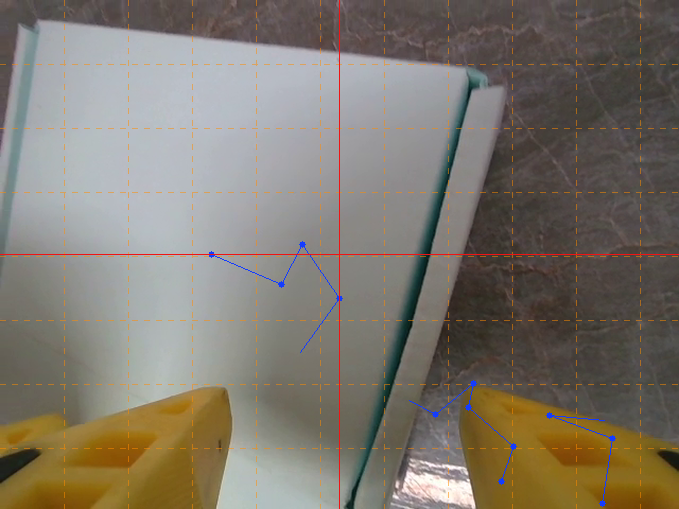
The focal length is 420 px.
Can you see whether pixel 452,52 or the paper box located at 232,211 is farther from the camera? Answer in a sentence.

Between the paper box located at 232,211 and pixel 452,52, the one that lies farther from the camera is pixel 452,52.

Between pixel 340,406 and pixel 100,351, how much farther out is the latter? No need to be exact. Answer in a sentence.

The depth of pixel 100,351 exceeds that of pixel 340,406 by 0.03 m.

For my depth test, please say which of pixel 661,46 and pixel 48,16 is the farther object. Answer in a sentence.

Checking pixel 661,46 against pixel 48,16, the farther from the camera turns out to be pixel 48,16.

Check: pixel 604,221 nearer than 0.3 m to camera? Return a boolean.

True

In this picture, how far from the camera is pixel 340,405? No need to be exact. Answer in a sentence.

The estimated depth of pixel 340,405 from the camera is 0.09 m.

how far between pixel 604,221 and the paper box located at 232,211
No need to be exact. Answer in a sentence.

The segment joining pixel 604,221 and the paper box located at 232,211 has a length of 0.10 m.

